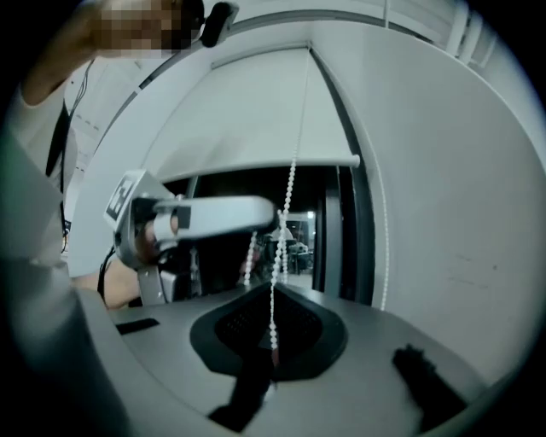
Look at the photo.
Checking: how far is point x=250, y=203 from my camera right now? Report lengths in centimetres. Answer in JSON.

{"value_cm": 9.8}

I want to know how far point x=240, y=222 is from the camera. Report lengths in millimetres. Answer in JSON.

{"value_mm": 94}

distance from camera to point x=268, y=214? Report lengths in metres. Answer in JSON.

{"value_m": 0.101}

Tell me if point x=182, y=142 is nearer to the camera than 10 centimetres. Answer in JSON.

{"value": false}

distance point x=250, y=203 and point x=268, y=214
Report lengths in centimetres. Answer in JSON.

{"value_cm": 1.7}

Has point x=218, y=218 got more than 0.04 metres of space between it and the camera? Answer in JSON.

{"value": true}

